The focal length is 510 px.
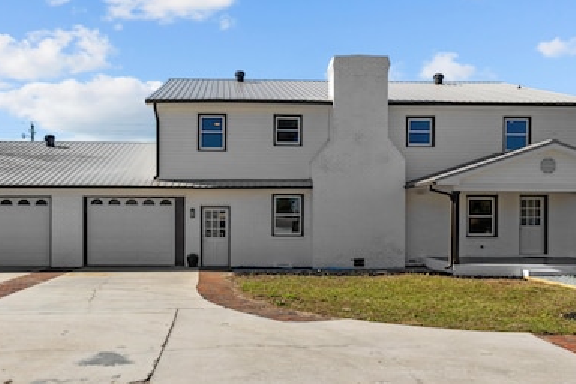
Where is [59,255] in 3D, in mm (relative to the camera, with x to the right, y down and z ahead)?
(-8458, 2355, 17919)

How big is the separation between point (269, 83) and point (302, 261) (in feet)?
27.7

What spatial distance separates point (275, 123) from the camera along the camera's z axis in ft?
62.0

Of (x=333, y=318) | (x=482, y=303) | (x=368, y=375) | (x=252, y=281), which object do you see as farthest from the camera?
(x=252, y=281)

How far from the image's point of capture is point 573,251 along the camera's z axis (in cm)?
1978

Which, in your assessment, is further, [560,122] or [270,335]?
[560,122]

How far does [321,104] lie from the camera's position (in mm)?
18856

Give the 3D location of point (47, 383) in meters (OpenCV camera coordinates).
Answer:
(-2.72, 2.16, 5.38)

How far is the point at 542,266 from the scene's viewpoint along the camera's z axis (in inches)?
655

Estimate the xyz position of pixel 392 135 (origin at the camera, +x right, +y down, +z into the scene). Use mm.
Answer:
(3831, -2063, 19504)

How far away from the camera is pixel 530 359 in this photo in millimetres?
6909

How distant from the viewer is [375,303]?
36.1 ft

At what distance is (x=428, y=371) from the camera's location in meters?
6.26

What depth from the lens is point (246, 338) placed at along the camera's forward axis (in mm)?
7697

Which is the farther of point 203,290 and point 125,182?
point 125,182

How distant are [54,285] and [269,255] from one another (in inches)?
306

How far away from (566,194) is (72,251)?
1845cm

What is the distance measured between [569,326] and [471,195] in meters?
10.8

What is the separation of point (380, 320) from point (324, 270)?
834cm

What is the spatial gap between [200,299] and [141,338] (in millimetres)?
3705

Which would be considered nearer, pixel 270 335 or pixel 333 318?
pixel 270 335

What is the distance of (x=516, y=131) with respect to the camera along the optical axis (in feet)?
66.3

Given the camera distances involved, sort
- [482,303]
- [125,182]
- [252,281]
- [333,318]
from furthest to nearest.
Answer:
[125,182] > [252,281] > [482,303] > [333,318]
